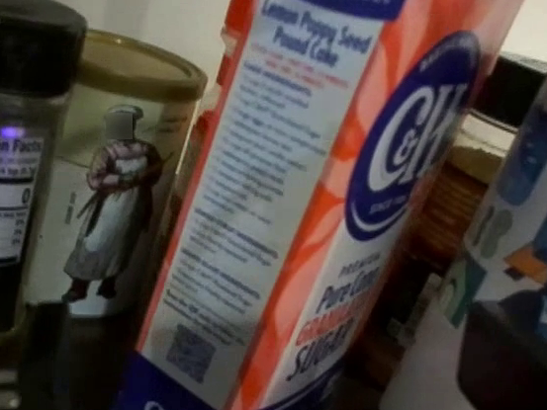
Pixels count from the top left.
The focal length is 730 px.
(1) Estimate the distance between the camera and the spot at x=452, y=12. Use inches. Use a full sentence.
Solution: Relative to the camera, the spot at x=452, y=12 sits at a depth of 7.7 inches.
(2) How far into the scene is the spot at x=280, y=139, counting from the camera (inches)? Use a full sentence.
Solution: From the viewpoint of this photo, the spot at x=280, y=139 is 7.4 inches away.
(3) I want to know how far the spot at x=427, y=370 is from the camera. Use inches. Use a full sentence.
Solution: Measured from the camera, the spot at x=427, y=370 is 9.8 inches away.
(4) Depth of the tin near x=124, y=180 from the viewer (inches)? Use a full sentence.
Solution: Seen from the camera, the tin near x=124, y=180 lies at a depth of 10.4 inches.
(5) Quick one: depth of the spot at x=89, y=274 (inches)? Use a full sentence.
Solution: The picture puts the spot at x=89, y=274 at a depth of 10.9 inches.
